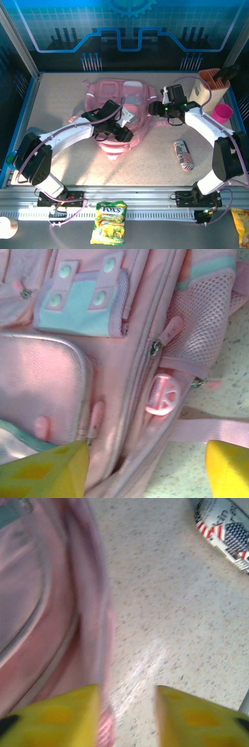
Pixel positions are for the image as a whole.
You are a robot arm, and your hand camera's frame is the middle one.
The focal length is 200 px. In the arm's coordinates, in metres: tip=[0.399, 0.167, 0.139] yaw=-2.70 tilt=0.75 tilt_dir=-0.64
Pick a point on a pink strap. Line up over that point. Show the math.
Pink strap: pixel (236, 430)
Spot straight below the gripper: (196, 430)
Error right in the picture: about 0.038 m
Error up in the picture: about 0.000 m
Picture right, in the arm's axes = (cos(yaw), sin(yaw)) = (cos(-2.70), sin(-2.70)) = (-0.904, -0.427)
Picture up, in the arm's axes = (-sin(yaw), cos(yaw)) = (0.427, -0.904)
Move = error right * picture right + error up * picture up = 0.038 * (-0.904, -0.427) + 0.000 * (0.427, -0.904) = (-0.034, -0.016) m
Target = tip + move = (0.399, 0.167) + (-0.034, -0.016) = (0.365, 0.151) m
Distance to move = sqrt((-0.034)^2 + (-0.016)^2) = 0.038 m
Lined up to begin with (within 0.02 m)? 0.038 >= 0.02, so no
